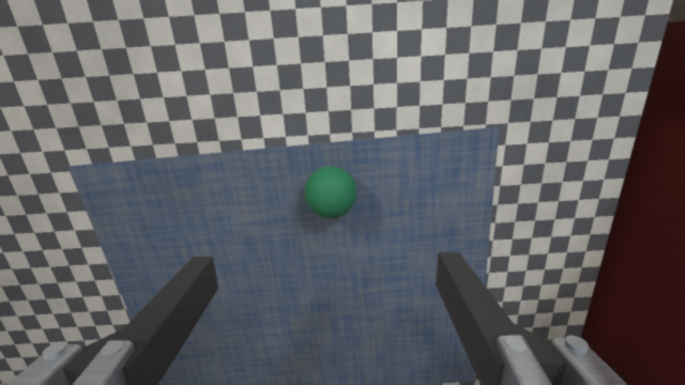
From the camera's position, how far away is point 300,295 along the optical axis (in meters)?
0.300

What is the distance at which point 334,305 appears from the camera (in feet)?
1.000

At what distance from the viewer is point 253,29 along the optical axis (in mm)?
219

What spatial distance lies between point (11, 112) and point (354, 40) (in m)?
0.259

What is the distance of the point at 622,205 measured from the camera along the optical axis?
1.886ft

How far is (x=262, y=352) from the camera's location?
325mm

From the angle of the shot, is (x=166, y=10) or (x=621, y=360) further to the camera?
(x=621, y=360)

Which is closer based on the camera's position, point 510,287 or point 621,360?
point 510,287

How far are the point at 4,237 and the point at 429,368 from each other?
1.358 ft

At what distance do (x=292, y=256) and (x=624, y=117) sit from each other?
0.288m

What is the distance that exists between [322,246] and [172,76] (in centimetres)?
17.6

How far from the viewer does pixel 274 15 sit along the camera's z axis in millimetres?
217

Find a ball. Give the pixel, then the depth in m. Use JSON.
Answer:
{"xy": [330, 191], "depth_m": 0.222}

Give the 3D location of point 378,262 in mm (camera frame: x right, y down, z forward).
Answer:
(32, 63, 288)

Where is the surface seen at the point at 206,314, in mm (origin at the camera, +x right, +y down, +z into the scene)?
(-131, 118, 306)

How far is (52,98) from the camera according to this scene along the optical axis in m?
0.233

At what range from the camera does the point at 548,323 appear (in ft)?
1.044

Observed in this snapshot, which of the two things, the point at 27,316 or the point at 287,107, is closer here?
the point at 287,107
